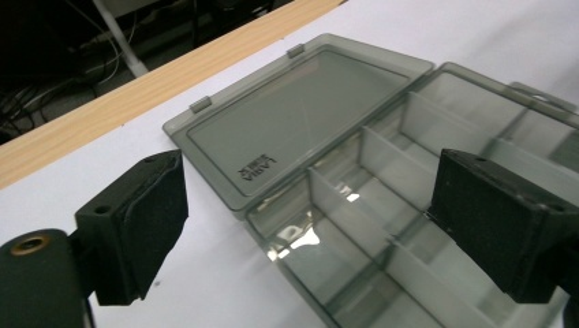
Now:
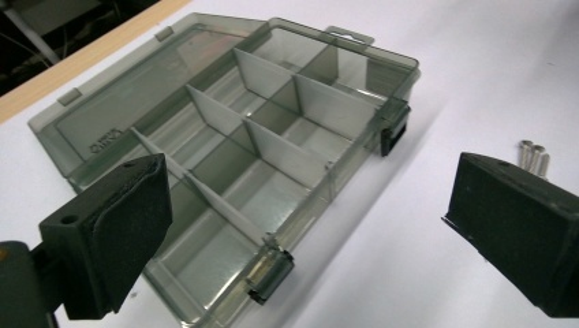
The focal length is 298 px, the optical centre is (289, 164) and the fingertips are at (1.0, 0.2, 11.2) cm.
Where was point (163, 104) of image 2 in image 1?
[337, 143]
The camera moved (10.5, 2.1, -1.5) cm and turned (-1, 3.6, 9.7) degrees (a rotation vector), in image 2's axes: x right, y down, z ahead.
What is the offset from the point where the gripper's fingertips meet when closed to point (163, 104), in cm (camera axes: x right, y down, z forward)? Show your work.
Match in image 1: (337, 143)
Lens distortion: small
Without the rotation = (337, 143) rotated by (1, -3.6, -9.7) degrees = (313, 132)
Shift in x = 313 - 163 = 150 px
Pixels from centre = 313 - 289 = 24 px
Depth = (focal length * move right - pixels from centre * move ahead) / shift = (298 * 10.5 - 24 * (-1.5)) / 150 = (3129 - (-36)) / 150 = 3165 / 150 = 21.1 cm
Right of the camera = (x - centre x) * depth / focal length = (163 - 289) * 21.1 / 298 = -8.9 cm
Down from the camera = (y - centre y) * depth / focal length = (104 - 164) * 21.1 / 298 = -4.2 cm
Offset = (right, down, depth) - fingertips = (-8.9, -4.2, 21.1) - (1.0, 0.2, 11.2) = (-9.9, -4.4, 9.9) cm
Would closing now pinch that exact spot? no
